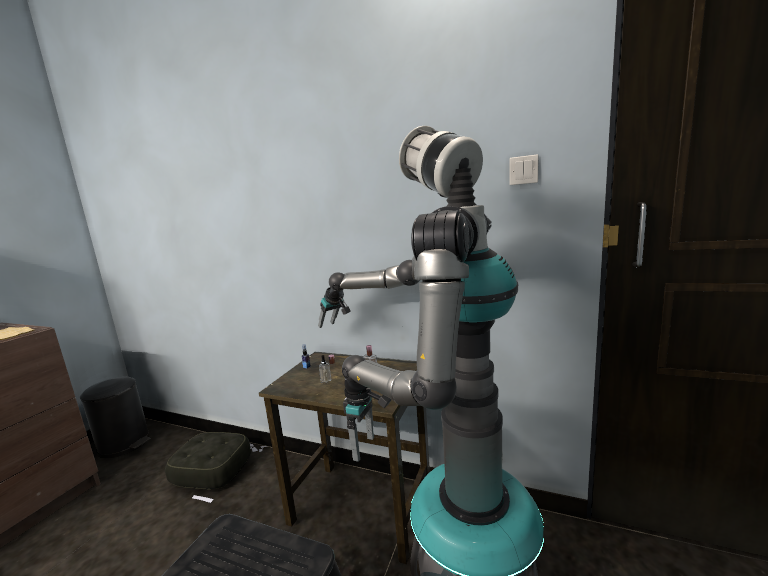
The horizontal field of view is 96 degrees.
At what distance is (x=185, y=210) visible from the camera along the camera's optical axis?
1725mm

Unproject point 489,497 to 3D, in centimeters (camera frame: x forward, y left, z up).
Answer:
(90.4, -27.3, -54.3)

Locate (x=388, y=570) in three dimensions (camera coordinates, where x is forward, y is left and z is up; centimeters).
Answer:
(119.9, -1.5, -97.1)

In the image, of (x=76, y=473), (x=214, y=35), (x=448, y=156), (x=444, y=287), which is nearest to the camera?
(x=444, y=287)

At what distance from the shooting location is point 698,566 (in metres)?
1.131

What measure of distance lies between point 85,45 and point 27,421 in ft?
5.788

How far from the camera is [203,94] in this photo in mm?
1522

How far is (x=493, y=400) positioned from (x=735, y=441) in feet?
2.901

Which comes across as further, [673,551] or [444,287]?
[673,551]

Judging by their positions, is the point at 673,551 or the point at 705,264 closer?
the point at 705,264

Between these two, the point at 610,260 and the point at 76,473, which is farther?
the point at 76,473

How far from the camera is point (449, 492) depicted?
3.129 feet

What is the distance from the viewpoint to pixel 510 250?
3.950ft

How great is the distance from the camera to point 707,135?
94.7 centimetres

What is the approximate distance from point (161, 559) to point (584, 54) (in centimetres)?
222.0

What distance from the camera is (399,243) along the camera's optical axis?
1.349m

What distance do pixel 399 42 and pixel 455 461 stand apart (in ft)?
4.311

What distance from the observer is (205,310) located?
6.045 ft

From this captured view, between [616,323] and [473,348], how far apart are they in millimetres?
623

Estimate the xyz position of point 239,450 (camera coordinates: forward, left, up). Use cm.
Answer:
(170.7, 70.7, -79.5)

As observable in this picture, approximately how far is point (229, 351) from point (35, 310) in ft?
3.388

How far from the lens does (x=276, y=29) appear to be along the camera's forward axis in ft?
4.357

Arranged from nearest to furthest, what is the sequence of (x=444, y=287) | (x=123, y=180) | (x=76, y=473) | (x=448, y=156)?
(x=444, y=287) < (x=448, y=156) < (x=76, y=473) < (x=123, y=180)
